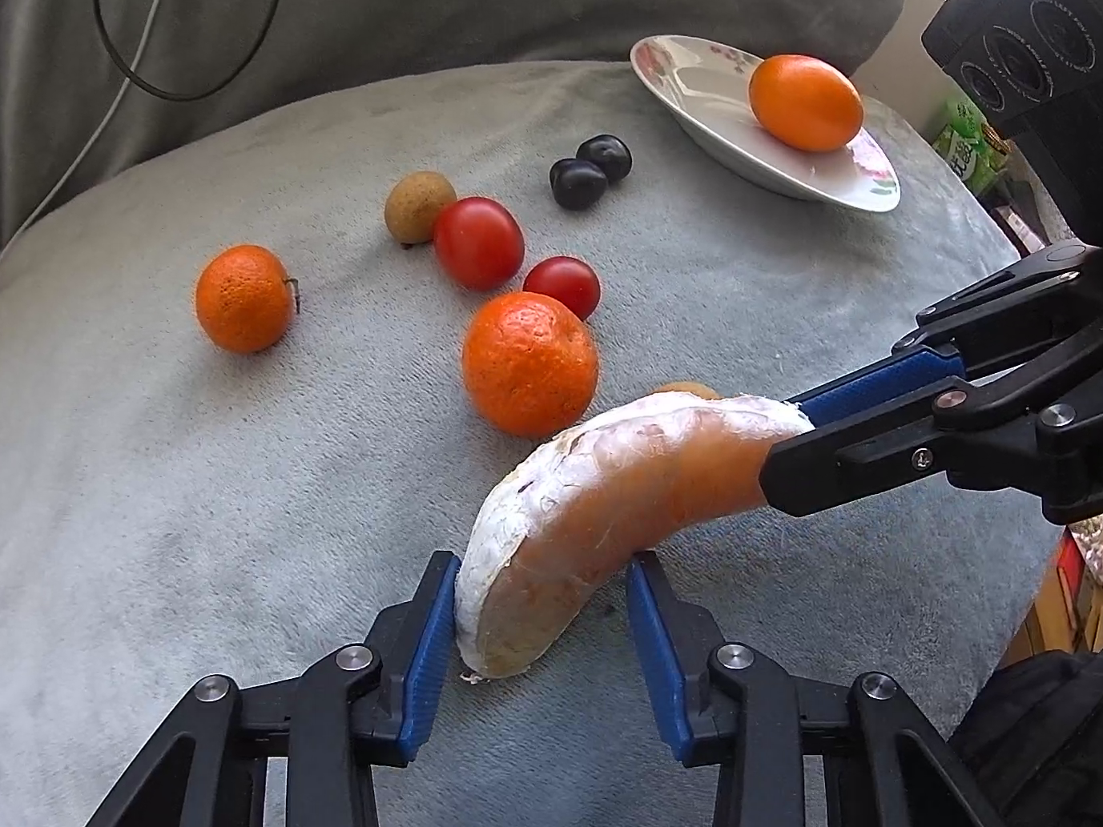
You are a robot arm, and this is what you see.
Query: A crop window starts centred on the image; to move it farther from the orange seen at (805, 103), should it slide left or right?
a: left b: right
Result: a
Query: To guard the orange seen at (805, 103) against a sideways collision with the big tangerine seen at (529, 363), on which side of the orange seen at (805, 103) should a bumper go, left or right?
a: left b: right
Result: a
